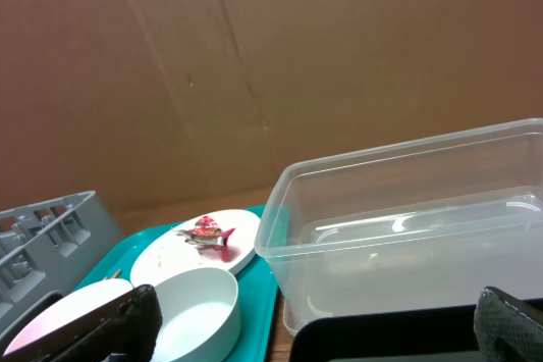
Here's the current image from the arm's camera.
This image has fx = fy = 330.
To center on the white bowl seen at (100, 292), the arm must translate left.
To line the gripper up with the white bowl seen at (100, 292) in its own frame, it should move 25.3 cm left and 20.4 cm down.
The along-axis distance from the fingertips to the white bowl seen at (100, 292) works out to 22.0 cm.
